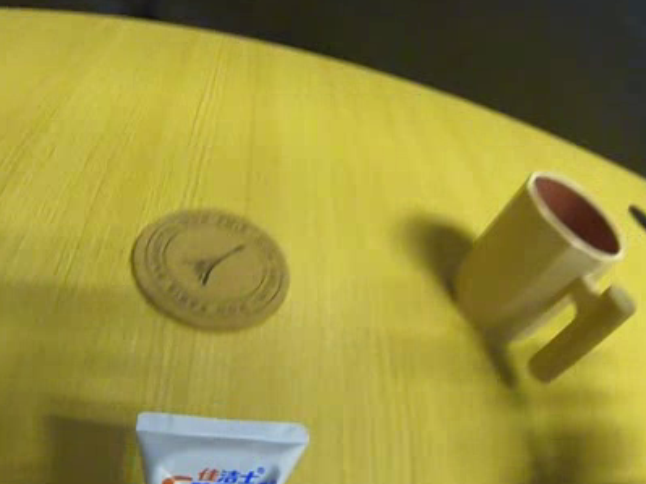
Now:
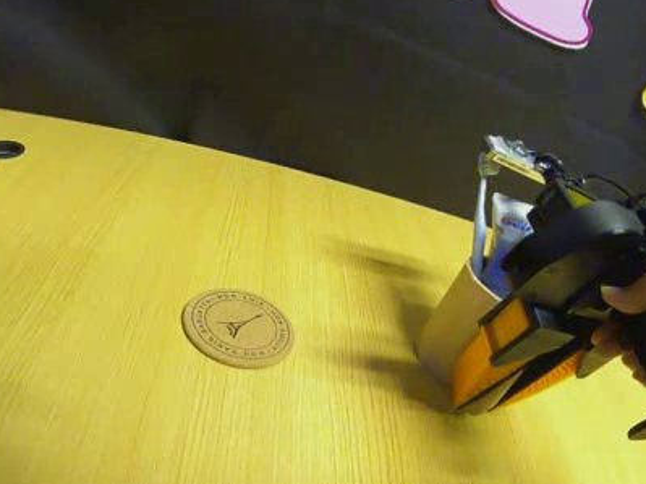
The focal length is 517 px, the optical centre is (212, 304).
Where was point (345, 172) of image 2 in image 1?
[350, 56]
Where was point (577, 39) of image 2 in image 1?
out of view
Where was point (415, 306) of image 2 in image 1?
[448, 231]
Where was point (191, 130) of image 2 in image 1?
[155, 4]
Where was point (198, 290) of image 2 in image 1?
[156, 214]
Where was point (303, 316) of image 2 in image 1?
[301, 243]
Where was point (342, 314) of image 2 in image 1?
[352, 239]
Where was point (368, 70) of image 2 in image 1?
out of view
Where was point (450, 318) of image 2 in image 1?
[497, 255]
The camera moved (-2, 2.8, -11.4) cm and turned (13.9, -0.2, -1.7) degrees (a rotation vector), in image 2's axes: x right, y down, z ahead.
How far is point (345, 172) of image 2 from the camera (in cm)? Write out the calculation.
Same point in image 1: (350, 56)
Lens distortion: too large to triangulate
Estimated depth ~ 68.0 cm
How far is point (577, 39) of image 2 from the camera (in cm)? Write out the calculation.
Same point in image 1: out of view, so can't triangulate
Estimated depth ~ 43.4 cm
